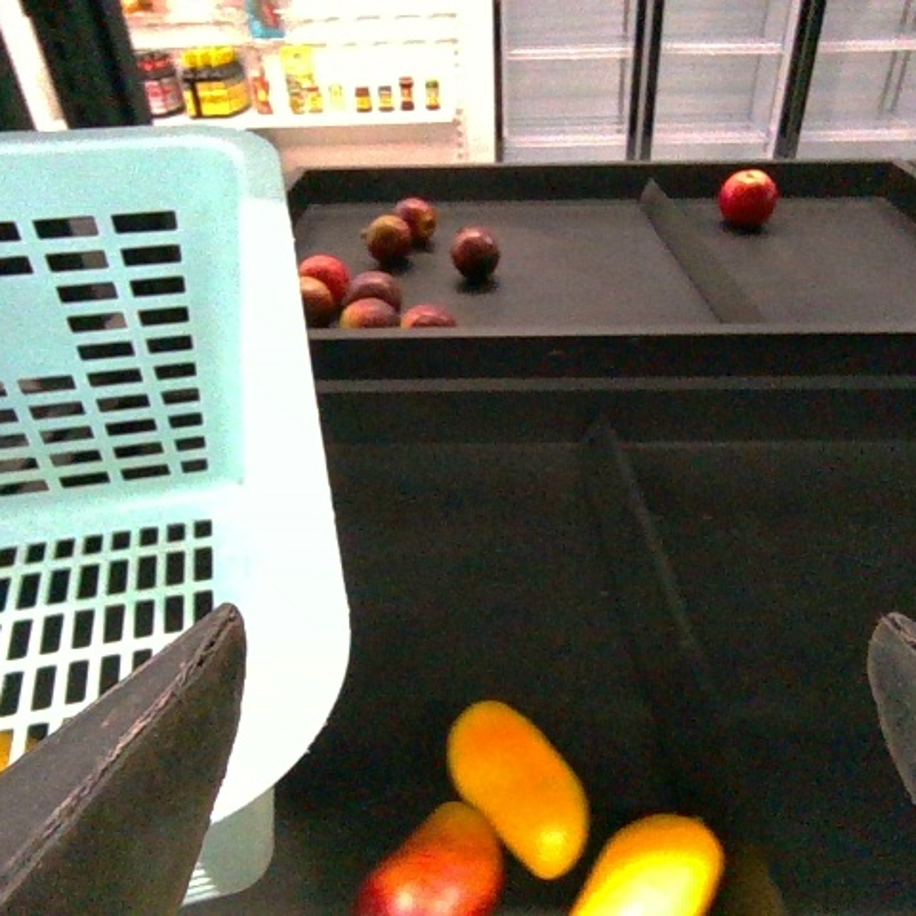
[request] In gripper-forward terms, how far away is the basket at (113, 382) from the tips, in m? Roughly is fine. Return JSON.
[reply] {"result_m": 0.27}
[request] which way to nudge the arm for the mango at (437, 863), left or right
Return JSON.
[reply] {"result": "left"}
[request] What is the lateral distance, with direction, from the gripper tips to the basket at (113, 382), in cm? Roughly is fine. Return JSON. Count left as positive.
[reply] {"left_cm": 20}
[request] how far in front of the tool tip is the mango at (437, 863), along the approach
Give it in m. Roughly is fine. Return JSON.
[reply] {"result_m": 0.18}
